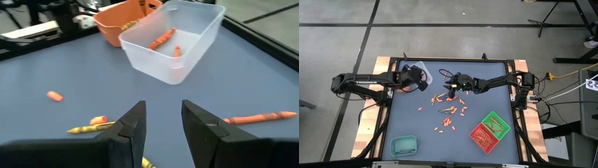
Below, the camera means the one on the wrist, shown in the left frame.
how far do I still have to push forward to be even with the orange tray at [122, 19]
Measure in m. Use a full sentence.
The forward offset of the orange tray at [122, 19] from the gripper's fingertips along the gripper's axis is 0.350 m.

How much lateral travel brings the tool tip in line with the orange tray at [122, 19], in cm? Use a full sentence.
The left/right displacement of the orange tray at [122, 19] relative to the tool tip is 8.4 cm left.

